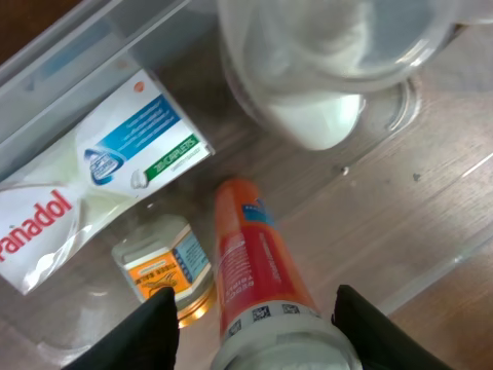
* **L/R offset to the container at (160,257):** Left by 5cm
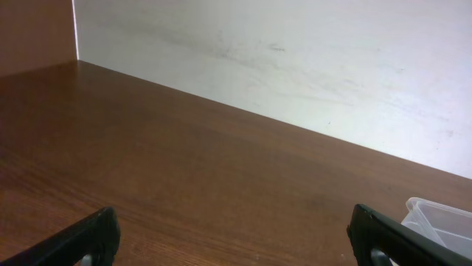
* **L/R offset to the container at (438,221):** Right by 24cm
